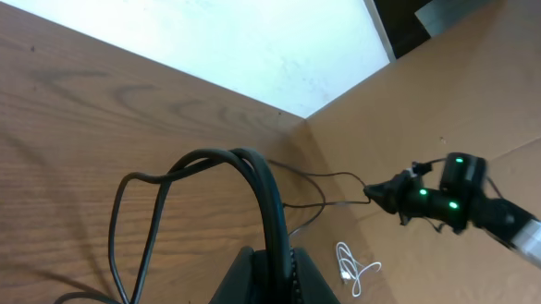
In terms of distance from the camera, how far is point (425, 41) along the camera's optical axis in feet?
3.092

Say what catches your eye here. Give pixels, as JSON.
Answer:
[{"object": "looped cable", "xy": [268, 188]}]

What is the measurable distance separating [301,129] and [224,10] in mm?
577

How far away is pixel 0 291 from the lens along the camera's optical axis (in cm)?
22.5

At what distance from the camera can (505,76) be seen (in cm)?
83.0

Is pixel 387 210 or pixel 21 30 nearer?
pixel 21 30

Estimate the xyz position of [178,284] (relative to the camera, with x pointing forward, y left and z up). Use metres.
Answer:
(0.351, 0.108, -0.156)

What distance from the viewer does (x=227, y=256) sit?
1.441 feet

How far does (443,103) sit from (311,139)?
432mm

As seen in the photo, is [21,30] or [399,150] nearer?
[21,30]

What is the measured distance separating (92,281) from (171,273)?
0.090 metres

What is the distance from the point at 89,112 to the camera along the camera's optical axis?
1.225ft

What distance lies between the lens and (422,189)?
56.0cm

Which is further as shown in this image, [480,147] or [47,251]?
[480,147]

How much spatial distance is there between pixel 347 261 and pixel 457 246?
0.361 metres

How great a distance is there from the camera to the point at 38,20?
383 millimetres

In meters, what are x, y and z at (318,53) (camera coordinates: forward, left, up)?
(0.760, -0.122, 0.250)

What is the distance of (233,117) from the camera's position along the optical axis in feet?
2.241
